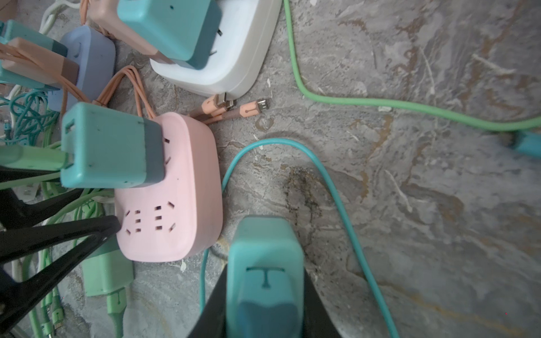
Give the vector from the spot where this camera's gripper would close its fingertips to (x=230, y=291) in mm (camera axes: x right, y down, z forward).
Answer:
(-8, -12, -33)

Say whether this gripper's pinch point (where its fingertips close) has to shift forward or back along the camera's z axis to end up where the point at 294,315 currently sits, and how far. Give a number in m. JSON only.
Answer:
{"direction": "back", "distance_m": 0.034}

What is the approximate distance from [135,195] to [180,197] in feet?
0.166

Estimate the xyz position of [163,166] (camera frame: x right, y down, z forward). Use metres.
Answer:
(-0.065, 0.000, 0.130)

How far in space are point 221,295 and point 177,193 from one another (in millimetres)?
71

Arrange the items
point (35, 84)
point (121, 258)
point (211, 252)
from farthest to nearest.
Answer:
point (35, 84) → point (121, 258) → point (211, 252)

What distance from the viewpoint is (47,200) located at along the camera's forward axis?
16.7 cm

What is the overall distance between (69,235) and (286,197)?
0.145 meters

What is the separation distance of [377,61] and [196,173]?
12.6 cm

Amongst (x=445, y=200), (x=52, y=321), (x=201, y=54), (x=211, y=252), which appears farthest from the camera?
(x=52, y=321)

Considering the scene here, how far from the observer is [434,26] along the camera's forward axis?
100 millimetres

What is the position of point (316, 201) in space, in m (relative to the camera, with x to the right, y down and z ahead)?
(0.037, 0.021, 0.118)

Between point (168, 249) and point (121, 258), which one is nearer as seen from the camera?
point (168, 249)

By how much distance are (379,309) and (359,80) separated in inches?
4.72

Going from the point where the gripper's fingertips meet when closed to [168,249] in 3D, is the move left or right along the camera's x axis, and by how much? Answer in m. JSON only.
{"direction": "left", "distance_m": 0.057}

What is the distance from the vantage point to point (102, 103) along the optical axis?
0.226 m

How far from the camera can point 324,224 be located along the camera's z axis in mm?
115

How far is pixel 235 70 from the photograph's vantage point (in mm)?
122

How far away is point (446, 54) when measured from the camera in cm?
9.7

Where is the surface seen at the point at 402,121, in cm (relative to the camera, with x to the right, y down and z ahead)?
(7.9, -2.2, 10.3)

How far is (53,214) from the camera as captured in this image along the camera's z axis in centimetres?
17.1

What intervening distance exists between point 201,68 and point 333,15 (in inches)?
3.68

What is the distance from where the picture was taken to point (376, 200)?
0.343 feet

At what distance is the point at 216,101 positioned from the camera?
0.445 feet

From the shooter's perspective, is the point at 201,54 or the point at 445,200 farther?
the point at 201,54

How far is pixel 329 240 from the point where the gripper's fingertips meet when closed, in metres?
0.048

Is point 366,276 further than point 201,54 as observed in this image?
No
